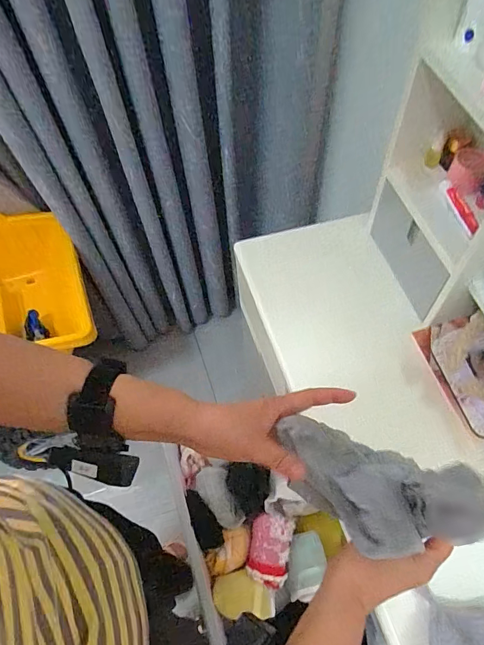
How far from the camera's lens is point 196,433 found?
1.059ft

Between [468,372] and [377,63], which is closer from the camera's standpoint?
[468,372]

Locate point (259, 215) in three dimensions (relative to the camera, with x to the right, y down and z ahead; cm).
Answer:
(7.0, -29.5, 133.8)

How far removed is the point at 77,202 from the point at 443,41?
886mm

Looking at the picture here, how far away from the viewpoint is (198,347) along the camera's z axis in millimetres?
1483

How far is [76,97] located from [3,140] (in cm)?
19.2

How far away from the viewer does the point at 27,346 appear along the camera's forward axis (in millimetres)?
346

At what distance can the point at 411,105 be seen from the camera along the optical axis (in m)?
0.63

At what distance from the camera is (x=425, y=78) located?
59.0 centimetres

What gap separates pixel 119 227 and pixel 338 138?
0.67 m

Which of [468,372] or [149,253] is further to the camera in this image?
[149,253]

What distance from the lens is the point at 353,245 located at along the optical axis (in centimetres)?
77.8

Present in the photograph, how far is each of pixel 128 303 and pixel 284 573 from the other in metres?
1.08

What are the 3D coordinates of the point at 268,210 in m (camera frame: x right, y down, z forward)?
(0.097, -0.311, 1.334)

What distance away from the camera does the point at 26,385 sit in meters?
0.33

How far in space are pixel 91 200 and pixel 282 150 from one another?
20.91 inches

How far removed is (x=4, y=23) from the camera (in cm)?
84.3

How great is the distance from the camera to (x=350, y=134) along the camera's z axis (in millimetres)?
1252

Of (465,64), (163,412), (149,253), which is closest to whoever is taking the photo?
(163,412)

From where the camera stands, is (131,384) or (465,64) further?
(465,64)

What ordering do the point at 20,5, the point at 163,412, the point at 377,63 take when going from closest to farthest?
the point at 163,412 → the point at 20,5 → the point at 377,63

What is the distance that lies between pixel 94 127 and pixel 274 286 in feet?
1.76

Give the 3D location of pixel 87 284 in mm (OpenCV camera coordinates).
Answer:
(-467, -80, 1329)
